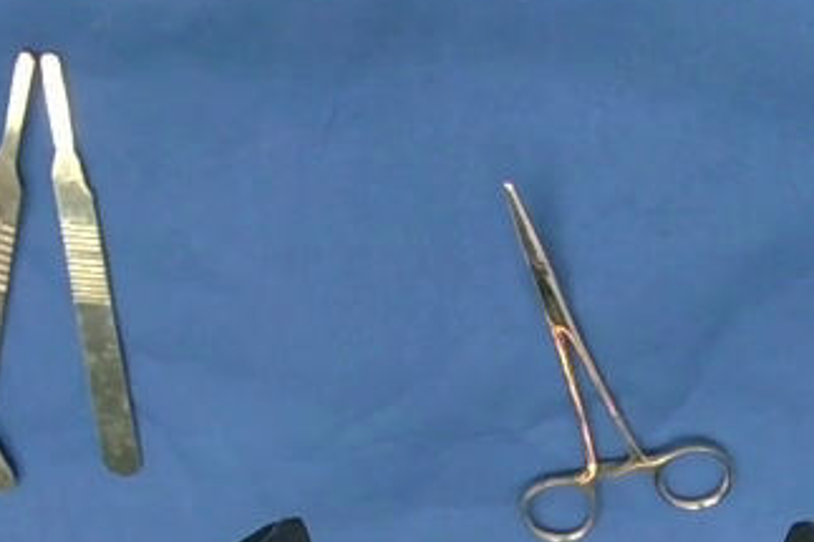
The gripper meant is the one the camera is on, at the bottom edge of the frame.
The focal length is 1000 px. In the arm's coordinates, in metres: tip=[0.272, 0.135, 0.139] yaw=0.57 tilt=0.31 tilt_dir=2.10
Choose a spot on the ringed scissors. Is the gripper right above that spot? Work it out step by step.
Ringed scissors: at (565, 331)
Spot straight below the gripper: (544, 232)
Offset right in the image ≈ 0.006 m
Offset up in the image ≈ -0.028 m
Image right, in the arm's axes = (cos(yaw), sin(yaw)) = (cos(0.57), sin(0.57)) = (0.842, 0.540)
Image up, in the arm's axes = (-sin(yaw), cos(yaw)) = (-0.540, 0.842)
Move = offset right × image right + offset up × image up = 0.006 × (0.842, 0.540) + (-0.028) × (-0.540, 0.842) = (0.020, -0.020) m
Target = tip + move = (0.272, 0.135) + (0.020, -0.020) = (0.292, 0.115) m
Distance to move = √(0.020² + (-0.020)²) = 0.028 m
Lined up (within 0.02 m)? 0.028 ≥ 0.02, so no
